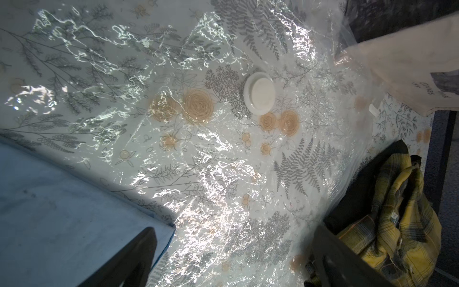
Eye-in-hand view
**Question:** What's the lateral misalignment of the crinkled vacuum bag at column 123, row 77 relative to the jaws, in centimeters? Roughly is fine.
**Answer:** Probably 12 centimeters to the left.

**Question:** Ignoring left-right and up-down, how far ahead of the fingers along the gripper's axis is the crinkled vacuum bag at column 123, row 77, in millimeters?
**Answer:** About 125 millimeters along the axis.

